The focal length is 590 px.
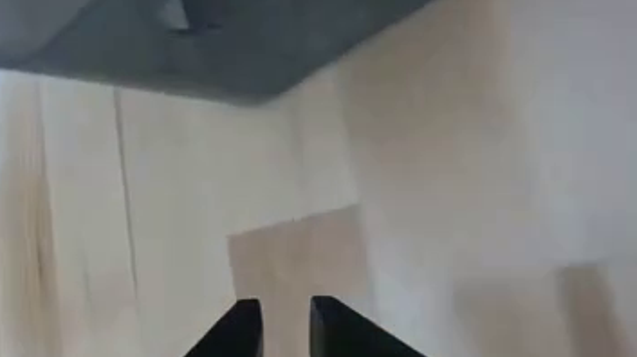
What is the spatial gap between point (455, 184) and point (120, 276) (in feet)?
0.401

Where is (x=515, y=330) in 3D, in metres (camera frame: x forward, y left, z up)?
(0.142, -0.045, -0.036)

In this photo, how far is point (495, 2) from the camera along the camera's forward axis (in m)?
0.154

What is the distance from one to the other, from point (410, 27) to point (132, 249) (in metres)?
0.118

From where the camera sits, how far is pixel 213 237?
0.186 m

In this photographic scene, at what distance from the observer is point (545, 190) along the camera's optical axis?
143mm

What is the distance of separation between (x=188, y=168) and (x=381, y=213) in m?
0.070

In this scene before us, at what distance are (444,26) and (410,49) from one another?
10mm

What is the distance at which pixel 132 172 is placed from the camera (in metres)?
0.206

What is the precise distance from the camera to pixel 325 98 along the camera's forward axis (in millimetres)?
173

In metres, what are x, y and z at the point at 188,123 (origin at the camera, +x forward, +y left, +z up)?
(0.197, 0.045, 0.019)

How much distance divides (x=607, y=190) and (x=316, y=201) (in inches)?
2.79

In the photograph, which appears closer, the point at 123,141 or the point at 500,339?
the point at 500,339

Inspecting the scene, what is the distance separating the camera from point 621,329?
5.22 inches

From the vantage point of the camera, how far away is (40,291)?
0.736ft

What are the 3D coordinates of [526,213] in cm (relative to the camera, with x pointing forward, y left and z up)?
(14.4, -4.7, -0.9)

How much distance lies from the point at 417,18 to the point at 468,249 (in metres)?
0.062

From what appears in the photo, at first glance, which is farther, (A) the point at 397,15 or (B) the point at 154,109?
(B) the point at 154,109

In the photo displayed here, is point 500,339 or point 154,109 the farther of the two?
point 154,109

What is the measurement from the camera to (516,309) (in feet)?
0.467

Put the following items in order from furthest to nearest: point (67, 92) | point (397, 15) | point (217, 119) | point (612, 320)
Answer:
point (67, 92) > point (217, 119) > point (397, 15) > point (612, 320)

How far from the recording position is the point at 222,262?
0.183m

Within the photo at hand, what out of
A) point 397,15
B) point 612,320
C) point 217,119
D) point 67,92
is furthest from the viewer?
point 67,92
